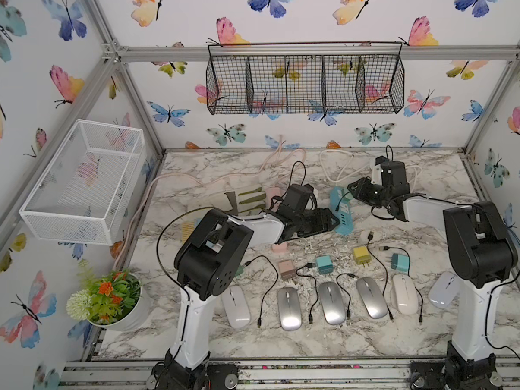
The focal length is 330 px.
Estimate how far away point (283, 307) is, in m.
0.86
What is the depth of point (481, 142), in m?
1.21
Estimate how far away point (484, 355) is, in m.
0.64
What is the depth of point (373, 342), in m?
0.81
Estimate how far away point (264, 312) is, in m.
0.86
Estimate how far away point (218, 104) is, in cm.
99.8
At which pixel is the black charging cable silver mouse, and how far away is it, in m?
(309, 265), 0.940 m
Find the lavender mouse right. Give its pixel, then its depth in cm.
(445, 286), 88.1 cm
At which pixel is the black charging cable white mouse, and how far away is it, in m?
(247, 263), 0.941 m
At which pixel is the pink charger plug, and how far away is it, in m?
(288, 268), 0.916 m
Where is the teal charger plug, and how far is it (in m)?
(325, 264), 0.925 m
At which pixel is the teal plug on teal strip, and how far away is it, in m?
(398, 262), 0.923 m
